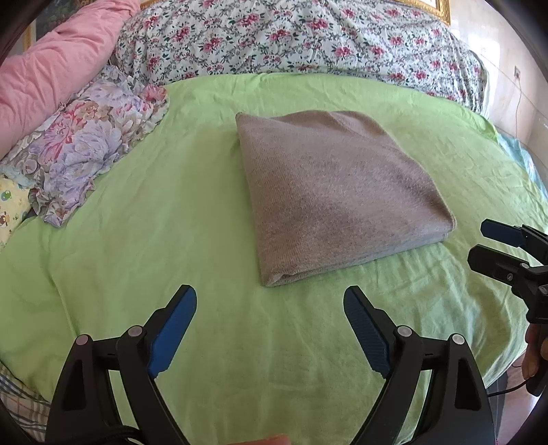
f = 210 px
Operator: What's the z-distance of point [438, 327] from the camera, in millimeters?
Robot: 139
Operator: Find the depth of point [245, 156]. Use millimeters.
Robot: 270
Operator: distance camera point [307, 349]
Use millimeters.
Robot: 147
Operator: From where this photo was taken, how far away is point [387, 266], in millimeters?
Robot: 190
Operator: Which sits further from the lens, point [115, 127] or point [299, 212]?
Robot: point [115, 127]
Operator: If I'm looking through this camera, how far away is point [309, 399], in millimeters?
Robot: 120
